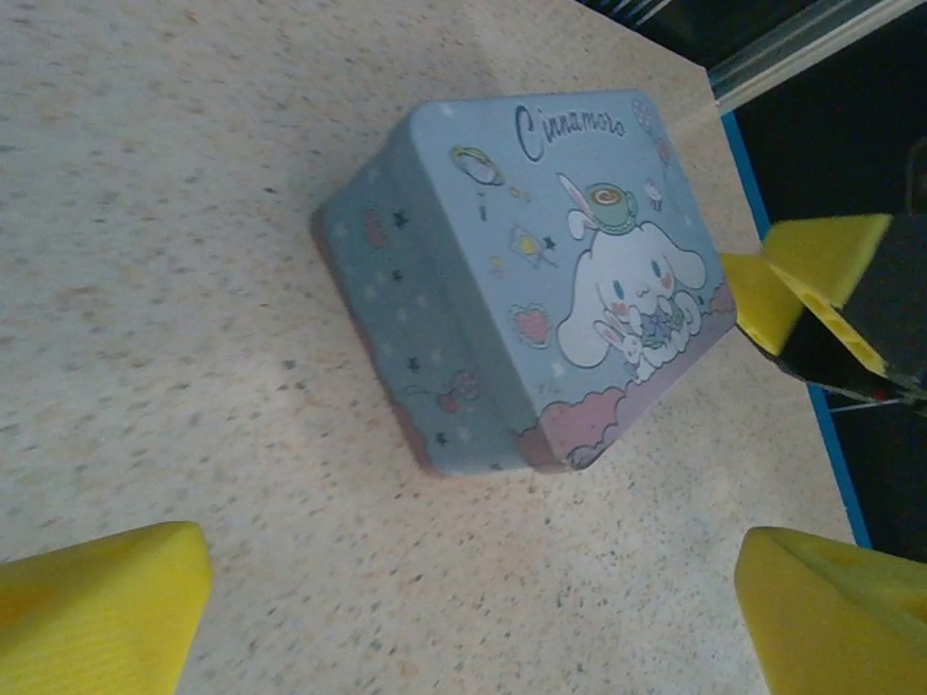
Operator: Teleop here, how wide is the tin so I can set the jaws? Reply in plain English.
Robot: Around 12.6 cm, I'd say.
Operator: Can you tell how far the tin is from the camera? Reply in plain English.
Robot: It's 18.8 cm away.
